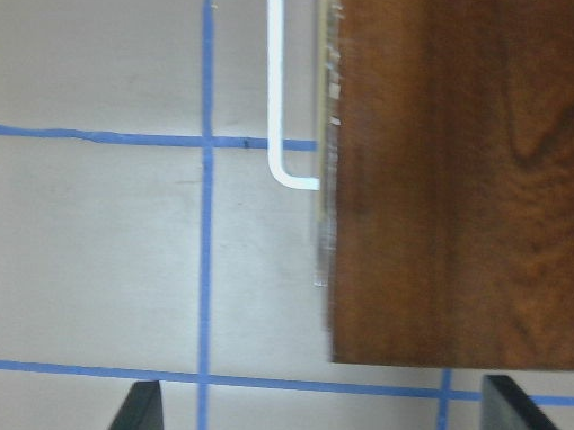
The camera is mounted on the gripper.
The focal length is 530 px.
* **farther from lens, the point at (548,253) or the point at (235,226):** The point at (235,226).
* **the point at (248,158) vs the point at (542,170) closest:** The point at (542,170).
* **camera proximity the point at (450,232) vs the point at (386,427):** The point at (450,232).
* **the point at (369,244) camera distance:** 11.3 inches.
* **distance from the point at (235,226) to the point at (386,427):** 10.4 inches.
